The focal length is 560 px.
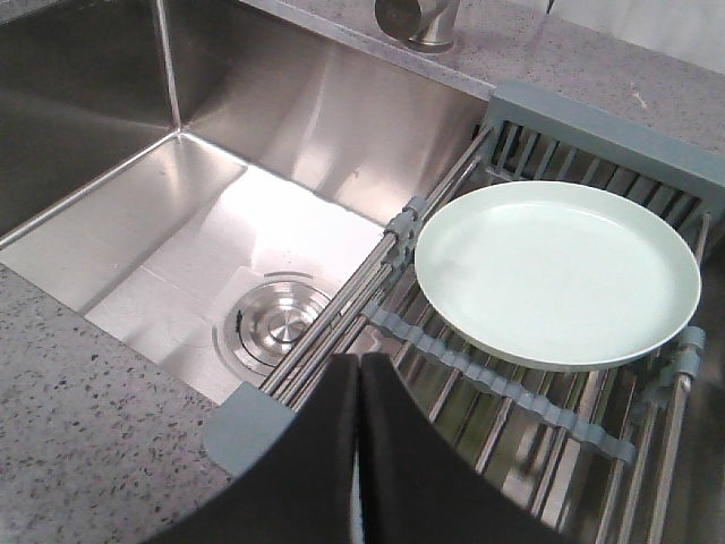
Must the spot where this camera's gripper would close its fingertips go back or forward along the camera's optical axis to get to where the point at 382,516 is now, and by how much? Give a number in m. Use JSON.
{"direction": "back", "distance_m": 0.057}

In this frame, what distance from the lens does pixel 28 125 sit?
517mm

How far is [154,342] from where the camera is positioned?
1.590 feet

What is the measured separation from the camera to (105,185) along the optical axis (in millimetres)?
615

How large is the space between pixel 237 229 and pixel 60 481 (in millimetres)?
391

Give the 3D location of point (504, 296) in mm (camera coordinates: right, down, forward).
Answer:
(92, 27, 363)

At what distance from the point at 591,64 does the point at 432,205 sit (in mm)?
250

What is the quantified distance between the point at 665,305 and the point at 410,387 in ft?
0.53

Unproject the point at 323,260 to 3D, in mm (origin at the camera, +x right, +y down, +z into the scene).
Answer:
(-39, 5, 566)

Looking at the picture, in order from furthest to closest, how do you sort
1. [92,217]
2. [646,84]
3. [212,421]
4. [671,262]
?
[92,217] > [646,84] > [671,262] > [212,421]

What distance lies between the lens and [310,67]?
1.764 ft

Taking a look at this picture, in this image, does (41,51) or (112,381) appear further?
(41,51)

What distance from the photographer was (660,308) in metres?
0.33

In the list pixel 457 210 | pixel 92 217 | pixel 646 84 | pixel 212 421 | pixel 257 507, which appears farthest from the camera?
pixel 92 217

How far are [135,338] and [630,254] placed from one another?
1.299ft

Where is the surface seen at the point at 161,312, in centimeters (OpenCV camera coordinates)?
(-18.1, 5.2, 50.8)

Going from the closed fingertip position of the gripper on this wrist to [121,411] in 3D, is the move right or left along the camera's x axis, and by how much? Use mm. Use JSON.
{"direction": "left", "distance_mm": 99}

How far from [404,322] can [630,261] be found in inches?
5.97

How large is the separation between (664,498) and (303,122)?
17.89 inches

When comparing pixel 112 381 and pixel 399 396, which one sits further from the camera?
pixel 112 381

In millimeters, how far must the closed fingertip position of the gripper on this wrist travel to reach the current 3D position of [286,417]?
116

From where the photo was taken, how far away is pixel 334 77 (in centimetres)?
53.1

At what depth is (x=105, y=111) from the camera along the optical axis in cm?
58.9

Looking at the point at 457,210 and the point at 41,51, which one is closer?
the point at 457,210

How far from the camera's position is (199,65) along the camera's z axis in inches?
24.03

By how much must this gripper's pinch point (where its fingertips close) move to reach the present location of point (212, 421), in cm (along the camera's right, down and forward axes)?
(-6.0, 3.7, 10.5)

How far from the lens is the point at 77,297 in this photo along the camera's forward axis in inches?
20.14
